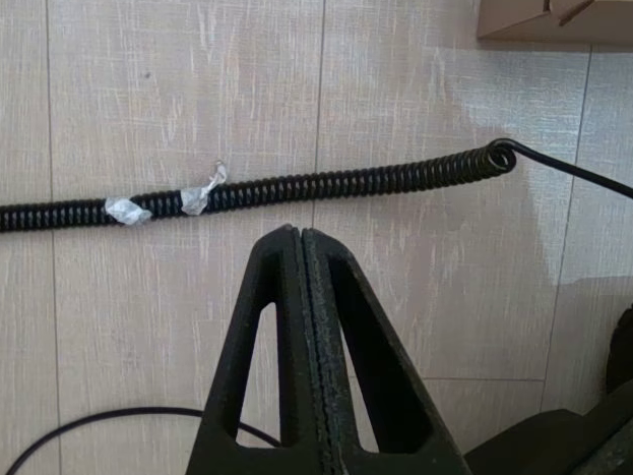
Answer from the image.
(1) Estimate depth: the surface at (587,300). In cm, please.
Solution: 55.6
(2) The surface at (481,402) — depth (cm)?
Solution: 56.2
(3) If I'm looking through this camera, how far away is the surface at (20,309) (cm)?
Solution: 50.0
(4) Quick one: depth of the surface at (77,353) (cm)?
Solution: 51.3
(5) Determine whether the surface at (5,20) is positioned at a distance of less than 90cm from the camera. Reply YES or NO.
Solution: YES
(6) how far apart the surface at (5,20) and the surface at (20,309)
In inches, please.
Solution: 8.6
